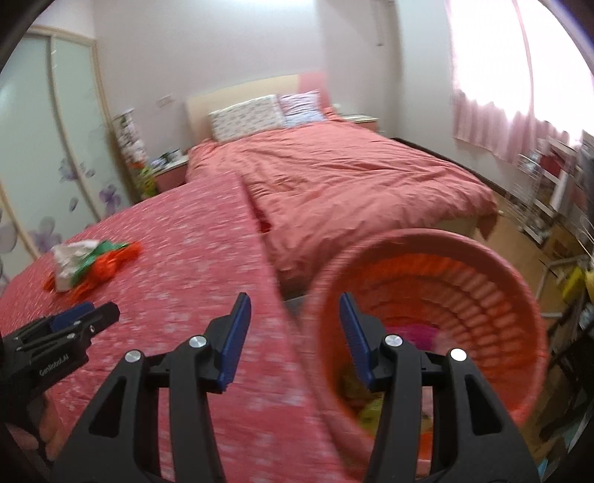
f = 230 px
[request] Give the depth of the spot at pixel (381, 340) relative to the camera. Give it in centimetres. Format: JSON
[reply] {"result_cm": 7.5}
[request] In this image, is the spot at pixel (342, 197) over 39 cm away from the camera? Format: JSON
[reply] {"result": true}
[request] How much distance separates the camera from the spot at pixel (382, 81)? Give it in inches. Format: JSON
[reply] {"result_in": 87.0}
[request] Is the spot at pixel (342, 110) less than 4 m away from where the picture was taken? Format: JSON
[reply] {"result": true}
